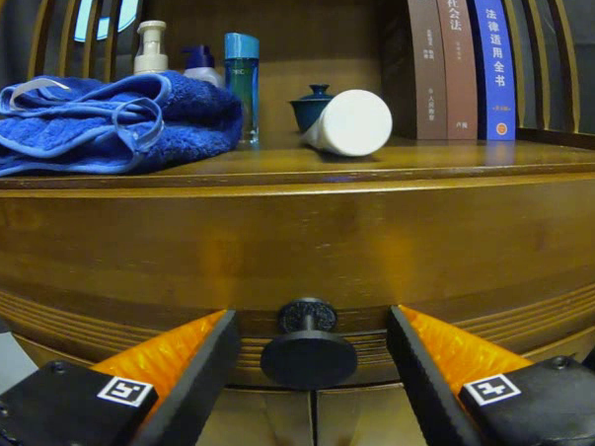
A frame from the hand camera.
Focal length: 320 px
The drawer at column 307, row 250 lies at roughly 134 mm from the camera.
Looking through the camera, point column 388, row 180 is about 131 mm away.
The camera is separated from point column 322, row 164 by 157 mm.
The camera is separated from the blue towel at column 105, row 123 by 146 mm.
The distance from the camera to point column 86, row 35 minus the distance to point column 334, row 356 comes out to 153 mm.
distance from point column 86, row 35 to the drawer at column 307, row 250 is roughly 401 mm
The distance separating point column 388, row 180 and the blue towel at column 105, row 123 is roughly 150 mm.
